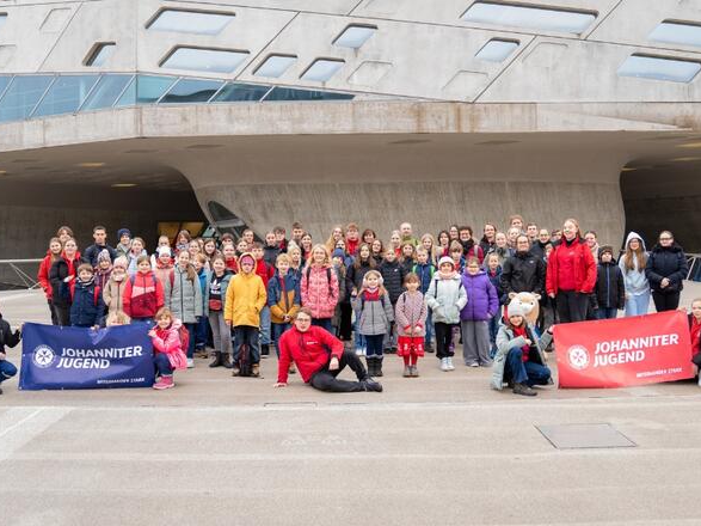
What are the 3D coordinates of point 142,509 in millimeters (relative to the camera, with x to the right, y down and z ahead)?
(-1406, 1668, 5839)

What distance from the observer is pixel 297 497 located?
6083mm

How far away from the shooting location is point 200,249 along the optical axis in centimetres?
1249

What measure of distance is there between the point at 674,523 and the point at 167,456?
12.9ft

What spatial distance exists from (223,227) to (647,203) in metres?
23.5

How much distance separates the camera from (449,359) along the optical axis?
36.6 ft

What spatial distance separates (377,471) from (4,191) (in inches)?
1289

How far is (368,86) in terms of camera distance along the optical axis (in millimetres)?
21552

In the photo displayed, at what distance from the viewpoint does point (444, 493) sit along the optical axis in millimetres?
6155

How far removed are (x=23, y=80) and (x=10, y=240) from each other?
15.2 metres

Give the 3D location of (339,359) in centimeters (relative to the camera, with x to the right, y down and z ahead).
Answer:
(-12, 109, 980)

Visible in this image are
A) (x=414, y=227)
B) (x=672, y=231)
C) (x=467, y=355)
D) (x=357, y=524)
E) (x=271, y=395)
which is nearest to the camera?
(x=357, y=524)

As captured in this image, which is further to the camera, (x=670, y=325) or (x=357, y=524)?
(x=670, y=325)

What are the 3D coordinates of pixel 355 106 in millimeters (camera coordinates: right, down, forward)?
(117, -3834, 21283)

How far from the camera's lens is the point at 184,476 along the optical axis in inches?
258

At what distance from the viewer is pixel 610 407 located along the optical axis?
8.76m

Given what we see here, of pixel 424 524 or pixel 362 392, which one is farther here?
pixel 362 392

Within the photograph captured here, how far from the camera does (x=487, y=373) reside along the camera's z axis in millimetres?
10891

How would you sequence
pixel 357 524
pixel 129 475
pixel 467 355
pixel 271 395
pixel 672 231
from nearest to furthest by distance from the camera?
1. pixel 357 524
2. pixel 129 475
3. pixel 271 395
4. pixel 467 355
5. pixel 672 231

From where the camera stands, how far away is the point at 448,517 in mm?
5662

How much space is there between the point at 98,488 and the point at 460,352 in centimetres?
730

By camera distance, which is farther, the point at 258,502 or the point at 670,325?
the point at 670,325

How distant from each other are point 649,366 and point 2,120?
19.8m
